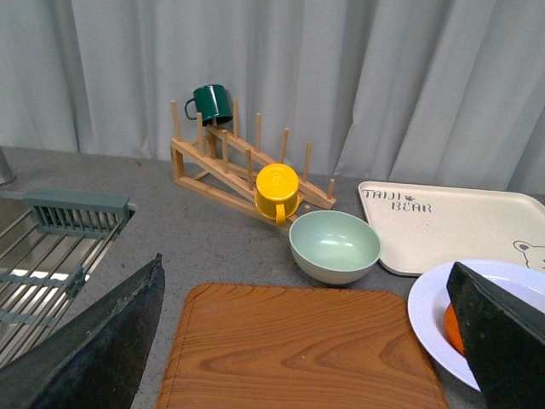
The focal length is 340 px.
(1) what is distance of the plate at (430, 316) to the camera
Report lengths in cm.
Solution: 43.2 cm
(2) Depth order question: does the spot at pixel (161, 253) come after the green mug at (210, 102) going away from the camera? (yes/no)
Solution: no
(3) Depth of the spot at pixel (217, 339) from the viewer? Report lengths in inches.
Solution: 15.9 in
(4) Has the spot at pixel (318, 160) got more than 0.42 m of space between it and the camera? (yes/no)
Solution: yes
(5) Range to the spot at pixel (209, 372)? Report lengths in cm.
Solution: 37.1 cm
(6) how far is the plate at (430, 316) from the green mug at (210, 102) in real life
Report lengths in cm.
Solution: 54.7 cm
